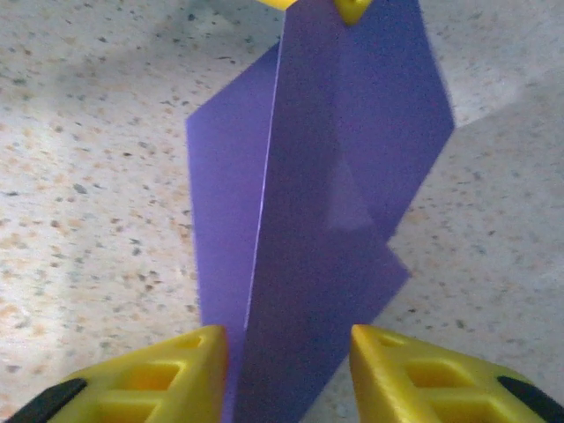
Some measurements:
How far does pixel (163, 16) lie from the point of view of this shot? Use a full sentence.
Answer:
The z-distance from the camera to pixel (163, 16) is 0.151 metres.
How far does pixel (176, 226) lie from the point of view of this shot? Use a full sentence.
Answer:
The z-distance from the camera to pixel (176, 226) is 0.123 metres.
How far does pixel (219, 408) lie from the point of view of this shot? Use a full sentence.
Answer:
The z-distance from the camera to pixel (219, 408) is 0.086 metres.
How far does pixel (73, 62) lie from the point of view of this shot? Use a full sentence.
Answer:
The z-distance from the camera to pixel (73, 62) is 0.132 metres.
